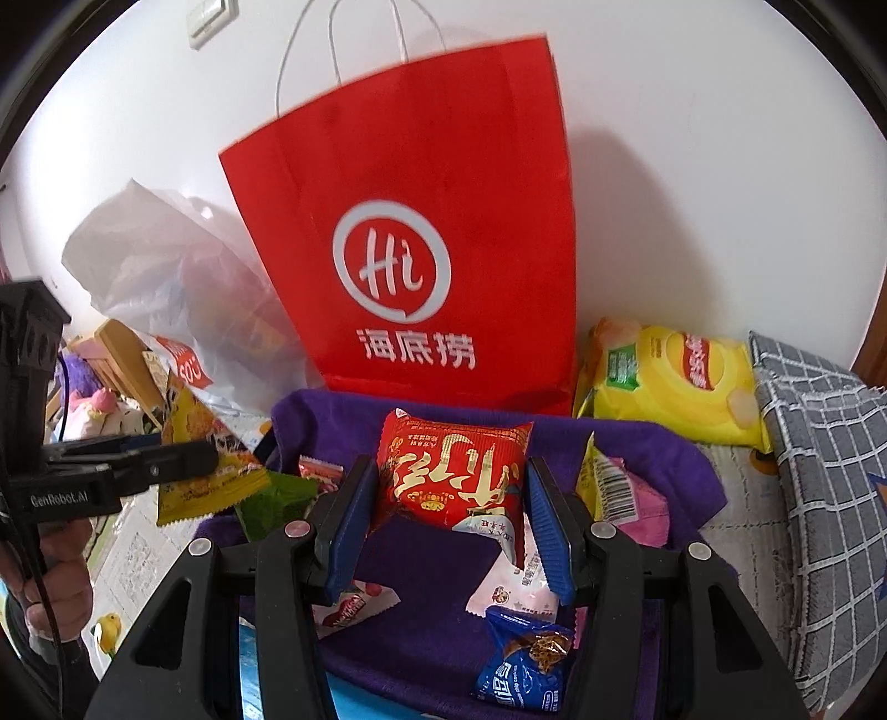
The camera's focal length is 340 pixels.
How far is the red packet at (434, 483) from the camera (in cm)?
11.0
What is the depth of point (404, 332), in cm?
23.4
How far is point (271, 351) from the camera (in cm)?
30.4
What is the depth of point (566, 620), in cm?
15.6
